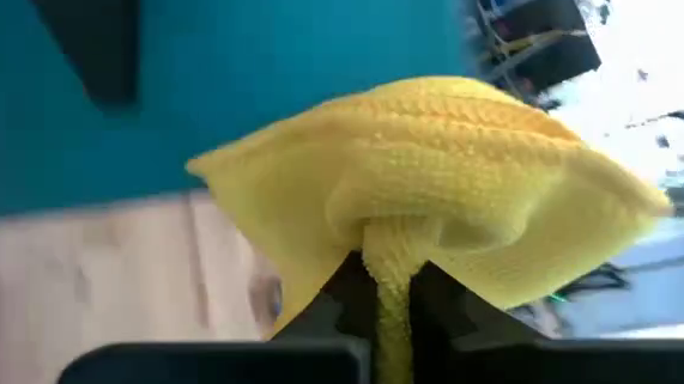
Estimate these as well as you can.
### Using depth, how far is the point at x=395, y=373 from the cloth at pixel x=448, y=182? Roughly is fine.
4 centimetres

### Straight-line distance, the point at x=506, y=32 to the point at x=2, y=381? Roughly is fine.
287 centimetres

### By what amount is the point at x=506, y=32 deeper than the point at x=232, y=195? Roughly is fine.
241 centimetres

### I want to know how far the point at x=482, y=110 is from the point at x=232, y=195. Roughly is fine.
7 centimetres

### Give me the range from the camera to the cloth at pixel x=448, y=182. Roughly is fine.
8 centimetres

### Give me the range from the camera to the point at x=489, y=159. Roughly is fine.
8 centimetres

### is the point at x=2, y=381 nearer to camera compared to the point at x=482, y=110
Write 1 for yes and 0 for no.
0

